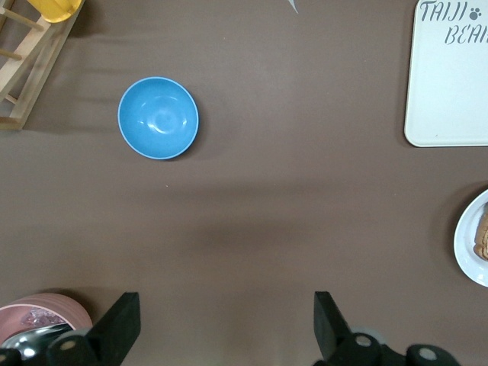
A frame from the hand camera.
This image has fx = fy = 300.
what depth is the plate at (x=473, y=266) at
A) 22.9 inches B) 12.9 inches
A) 22.9 inches
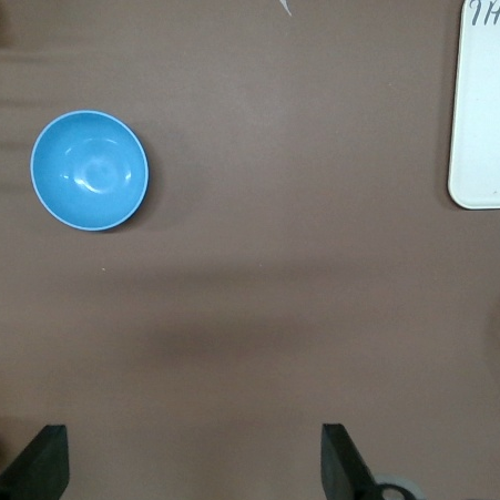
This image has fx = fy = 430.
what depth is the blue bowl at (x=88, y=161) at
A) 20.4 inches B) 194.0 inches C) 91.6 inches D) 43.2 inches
A) 20.4 inches
